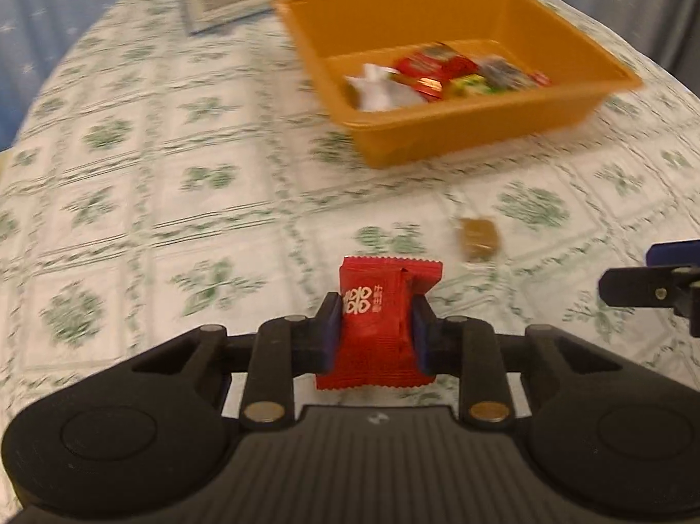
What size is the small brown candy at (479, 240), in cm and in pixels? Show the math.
Actual size ≈ 2.5 cm
Edge pixels: (478, 218), (480, 260)
Apparent size = √((480 - 478)² + (260 - 218)²) = 42 px
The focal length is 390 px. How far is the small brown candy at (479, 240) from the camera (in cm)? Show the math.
Distance from the camera = focal length × actual size / apparent size = 390 × 2.5 / 42 = 23.2 cm
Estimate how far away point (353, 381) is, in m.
0.134
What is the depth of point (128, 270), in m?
0.191
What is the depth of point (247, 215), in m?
0.224
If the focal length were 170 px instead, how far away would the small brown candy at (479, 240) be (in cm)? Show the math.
Distance from the camera = focal length × actual size / apparent size = 170 × 2.5 / 42 = 10.1 cm
